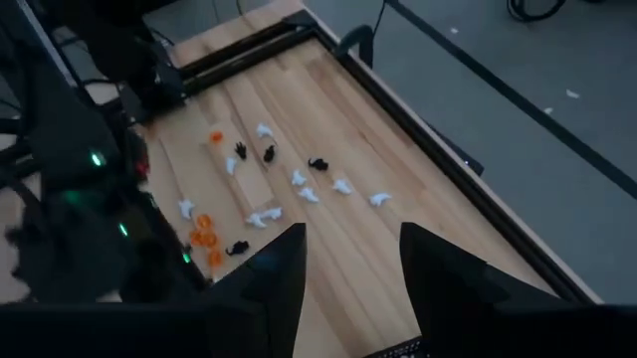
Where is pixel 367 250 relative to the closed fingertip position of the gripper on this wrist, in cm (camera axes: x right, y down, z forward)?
(5.9, 8.4, 37.0)

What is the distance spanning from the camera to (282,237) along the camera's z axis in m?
0.09

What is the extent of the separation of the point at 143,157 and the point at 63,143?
0.06m

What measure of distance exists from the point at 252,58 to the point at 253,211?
359mm

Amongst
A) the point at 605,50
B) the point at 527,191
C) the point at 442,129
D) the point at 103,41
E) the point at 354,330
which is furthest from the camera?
the point at 605,50

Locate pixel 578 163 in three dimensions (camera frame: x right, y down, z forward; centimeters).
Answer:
(114.9, -7.5, 143.1)

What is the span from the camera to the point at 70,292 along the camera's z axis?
8.31 inches

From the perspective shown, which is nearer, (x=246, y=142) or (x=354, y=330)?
(x=354, y=330)

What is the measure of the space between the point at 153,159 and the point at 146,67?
0.566ft

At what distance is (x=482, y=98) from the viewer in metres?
1.67

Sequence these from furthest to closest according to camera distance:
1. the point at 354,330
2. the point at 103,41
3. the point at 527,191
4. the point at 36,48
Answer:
the point at 527,191 > the point at 103,41 > the point at 354,330 > the point at 36,48

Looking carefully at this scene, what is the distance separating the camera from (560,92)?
1632mm

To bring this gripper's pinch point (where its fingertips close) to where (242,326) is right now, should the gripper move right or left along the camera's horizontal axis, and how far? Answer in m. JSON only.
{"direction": "left", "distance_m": 0.022}

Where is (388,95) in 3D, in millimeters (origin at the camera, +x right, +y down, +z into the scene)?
(127, -158, 608)

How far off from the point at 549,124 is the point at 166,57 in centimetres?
166.8

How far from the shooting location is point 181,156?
0.60 meters

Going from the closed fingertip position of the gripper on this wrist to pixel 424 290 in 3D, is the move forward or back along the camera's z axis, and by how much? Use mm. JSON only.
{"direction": "back", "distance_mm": 24}

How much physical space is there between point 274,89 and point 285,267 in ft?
2.06

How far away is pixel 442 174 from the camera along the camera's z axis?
528 mm

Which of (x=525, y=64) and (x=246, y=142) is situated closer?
(x=246, y=142)

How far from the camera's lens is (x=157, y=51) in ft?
2.25

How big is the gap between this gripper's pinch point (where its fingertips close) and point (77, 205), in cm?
20.6

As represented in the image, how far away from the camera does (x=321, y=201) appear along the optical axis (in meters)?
0.53

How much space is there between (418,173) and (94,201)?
0.44 m

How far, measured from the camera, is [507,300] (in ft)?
0.19

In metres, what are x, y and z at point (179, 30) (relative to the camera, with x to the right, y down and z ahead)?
(-0.958, -1.021, 2.191)

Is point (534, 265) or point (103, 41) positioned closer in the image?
point (534, 265)
